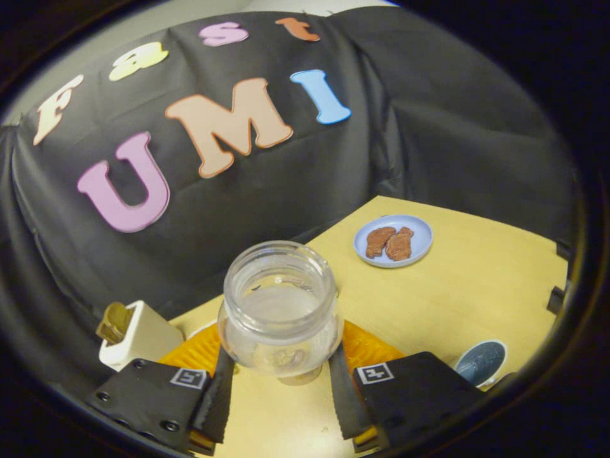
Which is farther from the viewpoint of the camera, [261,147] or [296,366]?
[261,147]

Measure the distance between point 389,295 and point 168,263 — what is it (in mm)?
635

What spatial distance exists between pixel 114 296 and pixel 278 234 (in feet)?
2.194

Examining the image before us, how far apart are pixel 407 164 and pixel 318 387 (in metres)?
1.166

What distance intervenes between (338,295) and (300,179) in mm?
482

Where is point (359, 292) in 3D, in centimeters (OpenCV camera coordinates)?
(11.6, 14.8, 40.1)

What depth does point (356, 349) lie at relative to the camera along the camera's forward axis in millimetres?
96

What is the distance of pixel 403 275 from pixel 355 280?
0.358ft

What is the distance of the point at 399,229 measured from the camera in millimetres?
547

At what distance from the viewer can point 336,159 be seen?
2.552 ft

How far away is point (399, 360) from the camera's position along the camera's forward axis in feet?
0.236

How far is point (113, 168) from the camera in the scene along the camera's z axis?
404 mm

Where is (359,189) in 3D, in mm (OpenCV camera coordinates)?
(236, -190, 854)

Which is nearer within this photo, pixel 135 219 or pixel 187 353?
pixel 187 353

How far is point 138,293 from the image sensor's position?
51.1 cm

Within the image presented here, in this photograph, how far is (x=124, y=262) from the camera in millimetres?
478

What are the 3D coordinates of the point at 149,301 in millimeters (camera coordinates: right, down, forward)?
(-534, 287, 536)

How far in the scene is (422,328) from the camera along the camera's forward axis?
0.908ft

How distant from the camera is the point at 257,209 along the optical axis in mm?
669

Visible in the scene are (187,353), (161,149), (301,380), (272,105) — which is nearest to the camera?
(187,353)

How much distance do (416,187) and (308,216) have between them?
2.343 ft

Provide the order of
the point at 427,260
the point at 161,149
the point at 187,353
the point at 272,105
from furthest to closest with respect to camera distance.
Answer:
the point at 272,105 > the point at 161,149 > the point at 427,260 > the point at 187,353

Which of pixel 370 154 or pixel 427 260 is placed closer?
pixel 427 260
